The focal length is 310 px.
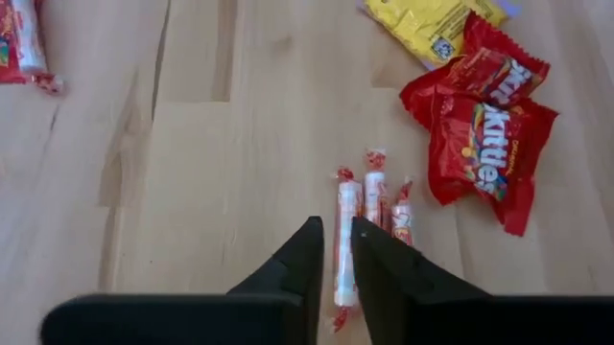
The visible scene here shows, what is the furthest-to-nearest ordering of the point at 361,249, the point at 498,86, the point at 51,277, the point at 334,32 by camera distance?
1. the point at 334,32
2. the point at 498,86
3. the point at 51,277
4. the point at 361,249

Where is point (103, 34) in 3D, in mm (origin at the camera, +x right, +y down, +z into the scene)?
(-131, -89, 194)

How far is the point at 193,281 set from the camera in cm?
15.8

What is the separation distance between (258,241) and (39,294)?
110mm

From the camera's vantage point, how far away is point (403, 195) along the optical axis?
0.172 metres

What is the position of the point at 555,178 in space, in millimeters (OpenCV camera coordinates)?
(148, 2, 184)

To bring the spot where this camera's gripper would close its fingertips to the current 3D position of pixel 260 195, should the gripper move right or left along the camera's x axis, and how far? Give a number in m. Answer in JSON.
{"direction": "left", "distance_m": 0.037}

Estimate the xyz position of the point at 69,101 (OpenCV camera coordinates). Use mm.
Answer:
(-141, -44, 181)

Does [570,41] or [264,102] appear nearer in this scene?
[264,102]

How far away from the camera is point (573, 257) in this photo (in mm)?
172

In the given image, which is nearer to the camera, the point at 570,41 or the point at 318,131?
the point at 318,131

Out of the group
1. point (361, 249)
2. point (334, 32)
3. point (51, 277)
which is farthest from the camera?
point (334, 32)

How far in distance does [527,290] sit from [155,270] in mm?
197

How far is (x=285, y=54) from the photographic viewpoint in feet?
0.649

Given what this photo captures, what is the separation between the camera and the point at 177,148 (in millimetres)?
177

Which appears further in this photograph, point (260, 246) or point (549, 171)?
point (549, 171)

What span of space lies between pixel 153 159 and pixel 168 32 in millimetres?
86

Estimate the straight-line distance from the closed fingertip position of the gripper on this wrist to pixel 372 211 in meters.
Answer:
0.058

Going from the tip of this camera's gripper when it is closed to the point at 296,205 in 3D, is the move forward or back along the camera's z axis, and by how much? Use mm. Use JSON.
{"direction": "forward", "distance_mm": 62}

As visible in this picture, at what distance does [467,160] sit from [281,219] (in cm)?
10.6

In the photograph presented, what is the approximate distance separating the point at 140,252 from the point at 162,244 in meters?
0.012

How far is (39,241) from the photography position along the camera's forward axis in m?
0.159

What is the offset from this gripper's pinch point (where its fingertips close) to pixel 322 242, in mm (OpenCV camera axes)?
(-7, 0, -24)

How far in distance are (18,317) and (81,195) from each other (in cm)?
6.3

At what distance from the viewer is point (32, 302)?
0.495 feet

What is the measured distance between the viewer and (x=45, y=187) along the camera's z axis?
166 millimetres

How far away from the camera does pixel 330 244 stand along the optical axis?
16.7 centimetres
